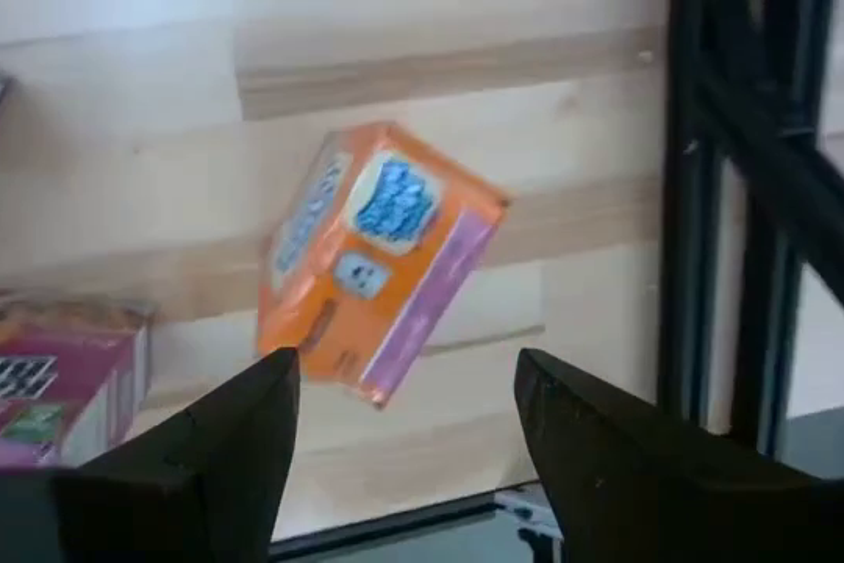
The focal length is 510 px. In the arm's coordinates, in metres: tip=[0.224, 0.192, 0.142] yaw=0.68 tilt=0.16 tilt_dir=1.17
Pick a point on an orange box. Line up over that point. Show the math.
Orange box: at (374, 251)
Where the gripper would land: (385, 324)
Error right in the image ≈ -0.003 m
Error up in the image ≈ 0.020 m
Image right, in the arm's axes = (cos(yaw), sin(yaw)) = (cos(0.68), sin(0.68)) = (0.778, 0.629)
Image up, in the arm's axes = (-sin(yaw), cos(yaw)) = (-0.629, 0.778)
Move = error right · image right + error up · image up = -0.003 · (0.778, 0.629) + 0.020 · (-0.629, 0.778) = (-0.015, 0.014) m
New position = tip + move = (0.224, 0.192) + (-0.015, 0.014) = (0.209, 0.206) m
Distance to move = √((-0.015)² + 0.014²) = 0.021 m
Lined up already (within 0.02 m)? 0.021 ≥ 0.02, so no
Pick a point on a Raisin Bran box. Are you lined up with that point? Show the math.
Raisin Bran box: at (11, 388)
Where the gripper would land: (385, 324)
Error right in the image ≈ -0.116 m
Error up in the image ≈ -0.030 m
Image right, in the arm's axes = (cos(yaw), sin(yaw)) = (cos(0.68), sin(0.68)) = (0.778, 0.629)
Image up, in the arm's axes = (-sin(yaw), cos(yaw)) = (-0.629, 0.778)
Move = error right · image right + error up · image up = -0.116 · (0.778, 0.629) + (-0.030) · (-0.629, 0.778) = (-0.071, -0.096) m
New position = tip + move = (0.224, 0.192) + (-0.071, -0.096) = (0.153, 0.096) m
Distance to move = √((-0.071)² + (-0.096)²) = 0.119 m
Lined up (within 0.02 m)? 0.119 ≥ 0.02, so no
